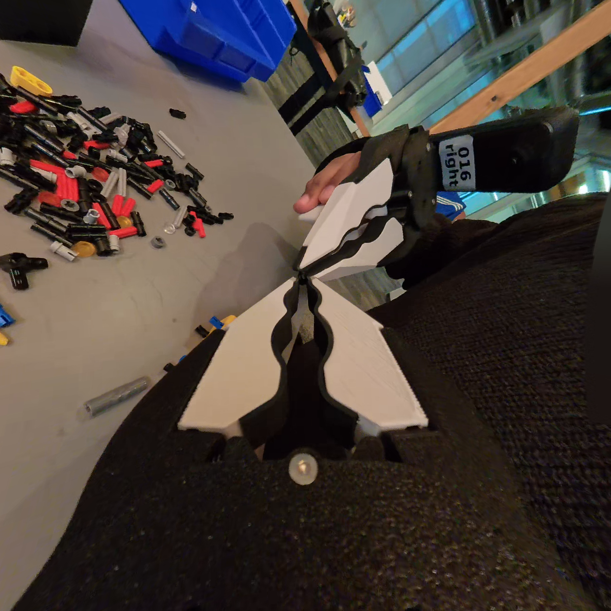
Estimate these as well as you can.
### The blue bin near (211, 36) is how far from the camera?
approx. 25.6 cm

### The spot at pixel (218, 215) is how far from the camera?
approx. 23.3 cm

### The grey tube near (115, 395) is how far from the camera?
approx. 11.9 cm

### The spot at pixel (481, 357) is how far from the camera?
approx. 16.7 cm

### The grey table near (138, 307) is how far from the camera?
approx. 14.8 cm

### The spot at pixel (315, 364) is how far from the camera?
approx. 22.2 cm

